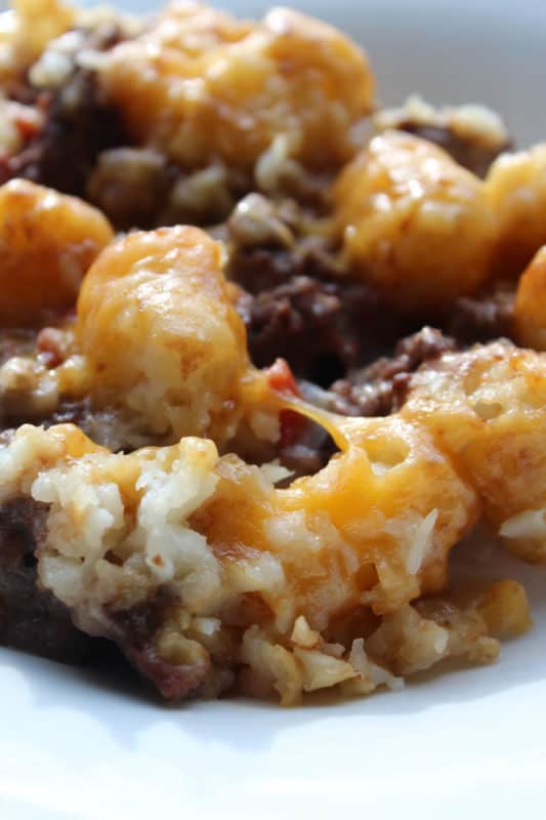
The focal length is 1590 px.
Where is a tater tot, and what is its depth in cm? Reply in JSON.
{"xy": [349, 522], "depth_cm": 17.9}
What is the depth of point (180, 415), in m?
0.188
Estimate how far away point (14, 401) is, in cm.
19.1
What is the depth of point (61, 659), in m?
0.180
